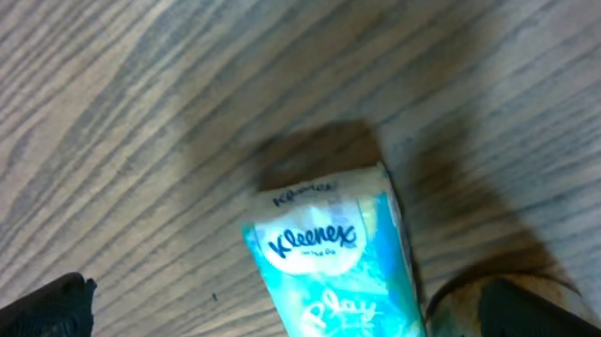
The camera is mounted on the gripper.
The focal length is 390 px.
Q: Compute the distance from the fingertips to the mint-green crinkled plastic packet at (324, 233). I need it in m. Leave out the unit.
A: 0.036
